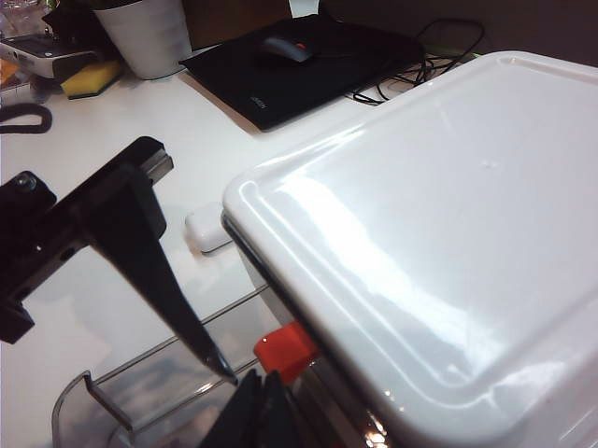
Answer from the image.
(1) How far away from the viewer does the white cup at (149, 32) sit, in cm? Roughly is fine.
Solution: 77 centimetres.
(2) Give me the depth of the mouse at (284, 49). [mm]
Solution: 661 millimetres.
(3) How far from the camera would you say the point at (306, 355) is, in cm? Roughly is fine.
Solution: 14 centimetres.
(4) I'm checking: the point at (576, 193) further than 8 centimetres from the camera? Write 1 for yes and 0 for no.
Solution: 1
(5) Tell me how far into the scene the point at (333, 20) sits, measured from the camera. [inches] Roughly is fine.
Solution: 31 inches.
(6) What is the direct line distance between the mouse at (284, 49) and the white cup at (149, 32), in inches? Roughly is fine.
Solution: 11 inches.
